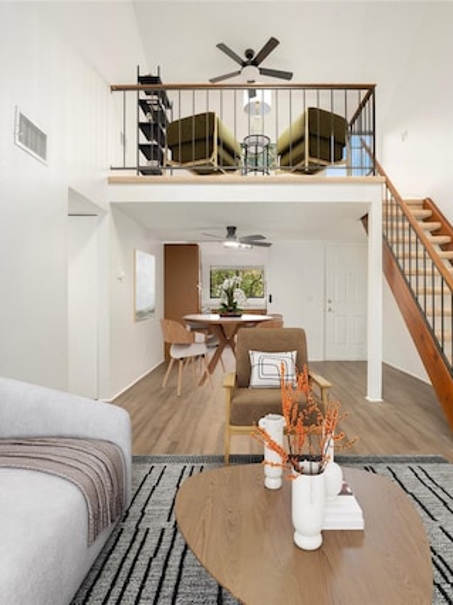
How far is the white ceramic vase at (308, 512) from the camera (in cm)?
114.6
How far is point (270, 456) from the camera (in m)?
1.55
